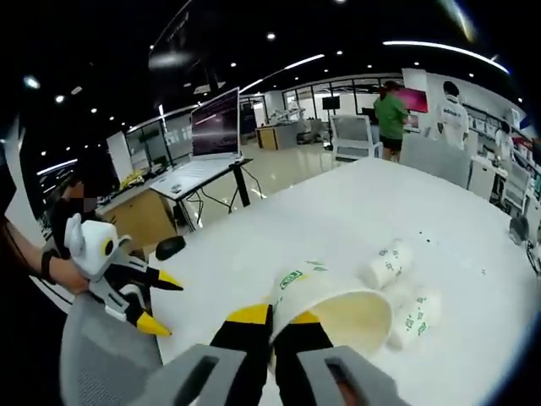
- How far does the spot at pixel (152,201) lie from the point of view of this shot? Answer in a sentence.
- It's roughly 148 centimetres from the lens.
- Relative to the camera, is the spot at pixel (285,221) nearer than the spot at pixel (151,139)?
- Yes.
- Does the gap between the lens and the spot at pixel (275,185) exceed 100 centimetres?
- Yes.
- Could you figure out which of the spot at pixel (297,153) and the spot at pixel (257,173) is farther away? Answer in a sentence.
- The spot at pixel (297,153) is farther.
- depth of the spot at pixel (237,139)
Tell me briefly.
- Approximately 51 centimetres.
